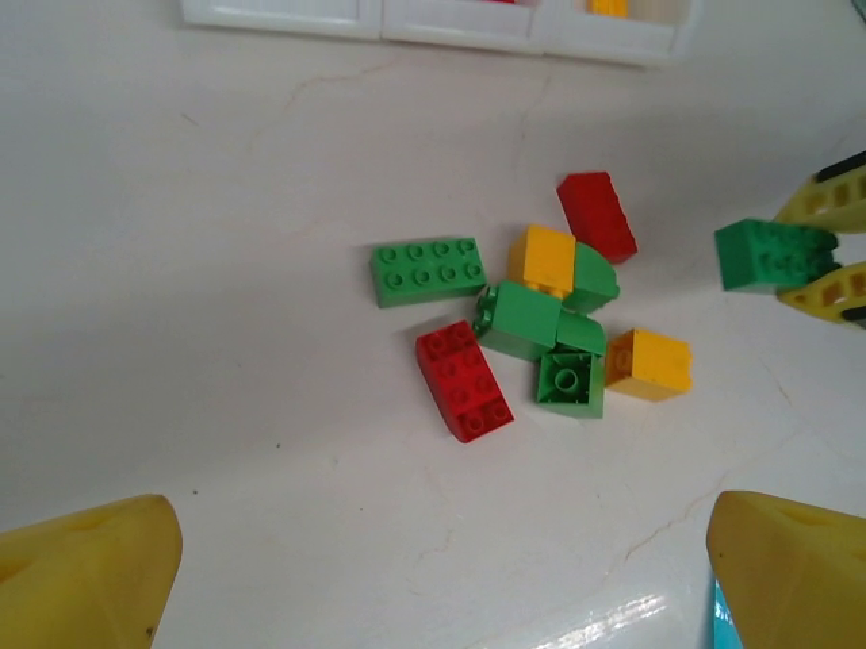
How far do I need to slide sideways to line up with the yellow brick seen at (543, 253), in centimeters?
6.2 centimeters right
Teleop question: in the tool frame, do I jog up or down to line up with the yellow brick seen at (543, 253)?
Down
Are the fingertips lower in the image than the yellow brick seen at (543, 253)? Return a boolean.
True
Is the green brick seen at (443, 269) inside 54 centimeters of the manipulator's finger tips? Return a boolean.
True
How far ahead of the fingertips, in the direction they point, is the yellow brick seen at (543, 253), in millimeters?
235 millimeters
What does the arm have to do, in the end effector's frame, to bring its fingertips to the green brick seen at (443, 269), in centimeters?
0.2 centimeters right, 3.3 centimeters down, 22.1 centimeters forward
